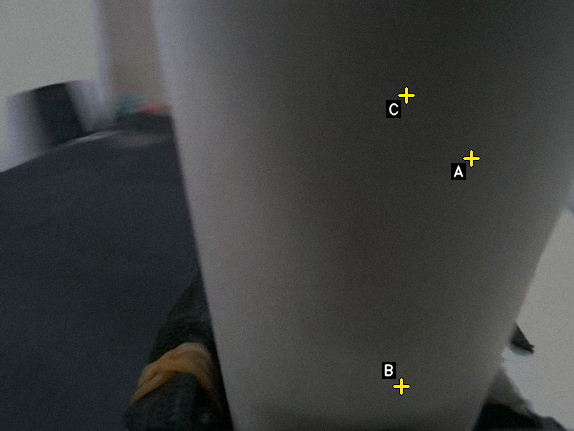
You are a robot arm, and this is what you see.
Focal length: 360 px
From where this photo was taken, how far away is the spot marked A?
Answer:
0.041 m.
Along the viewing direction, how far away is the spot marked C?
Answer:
0.038 m.
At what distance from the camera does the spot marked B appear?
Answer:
0.058 m.
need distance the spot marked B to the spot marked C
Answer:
0.045 m.
